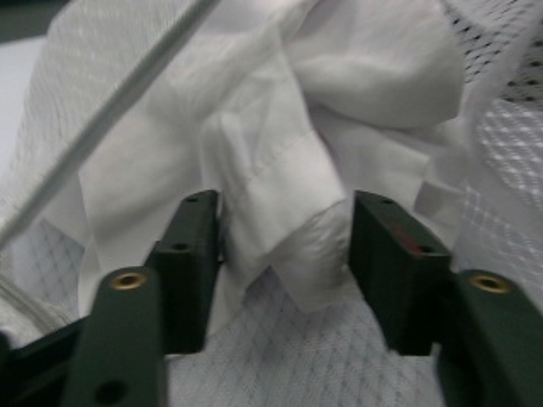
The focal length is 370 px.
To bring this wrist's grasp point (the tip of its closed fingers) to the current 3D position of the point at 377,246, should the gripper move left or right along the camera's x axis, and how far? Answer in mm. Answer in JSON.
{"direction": "right", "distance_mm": 21}

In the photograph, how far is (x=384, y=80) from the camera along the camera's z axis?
102mm

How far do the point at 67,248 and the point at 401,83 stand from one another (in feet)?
0.504

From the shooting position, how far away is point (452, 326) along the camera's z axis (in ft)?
0.228

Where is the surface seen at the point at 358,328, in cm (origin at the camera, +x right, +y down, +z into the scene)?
(3.5, 5.0, 15.0)

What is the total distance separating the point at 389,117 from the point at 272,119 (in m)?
0.038

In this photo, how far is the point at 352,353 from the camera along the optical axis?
141mm

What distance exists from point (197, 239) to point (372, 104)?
6.3 centimetres

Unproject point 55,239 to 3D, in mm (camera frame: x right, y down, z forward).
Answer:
(-101, 17, 166)

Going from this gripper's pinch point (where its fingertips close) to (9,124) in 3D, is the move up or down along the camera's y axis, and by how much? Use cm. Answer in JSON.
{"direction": "up", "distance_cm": 6.1}

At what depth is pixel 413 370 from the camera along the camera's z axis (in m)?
0.140

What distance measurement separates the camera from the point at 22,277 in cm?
15.2

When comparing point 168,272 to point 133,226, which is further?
point 133,226

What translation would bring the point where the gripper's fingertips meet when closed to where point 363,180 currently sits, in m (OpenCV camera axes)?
(0.027, -0.015, 0.006)

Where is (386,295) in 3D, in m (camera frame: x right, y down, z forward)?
(0.025, 0.020, 0.081)

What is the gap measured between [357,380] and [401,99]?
9.8cm

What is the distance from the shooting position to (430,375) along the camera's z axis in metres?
0.140

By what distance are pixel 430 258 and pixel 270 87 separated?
57mm

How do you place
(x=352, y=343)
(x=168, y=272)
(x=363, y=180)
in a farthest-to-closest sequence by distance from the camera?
1. (x=352, y=343)
2. (x=363, y=180)
3. (x=168, y=272)

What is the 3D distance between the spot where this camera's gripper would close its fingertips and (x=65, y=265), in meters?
0.107

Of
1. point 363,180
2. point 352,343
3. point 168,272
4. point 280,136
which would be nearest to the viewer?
point 168,272

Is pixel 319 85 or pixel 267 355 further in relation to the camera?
pixel 267 355

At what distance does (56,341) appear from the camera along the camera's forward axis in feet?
0.196

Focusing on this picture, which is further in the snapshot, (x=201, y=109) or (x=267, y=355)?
(x=267, y=355)

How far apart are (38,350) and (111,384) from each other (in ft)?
0.066

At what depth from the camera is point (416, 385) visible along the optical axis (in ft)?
0.447

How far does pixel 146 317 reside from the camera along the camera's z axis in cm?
5.9
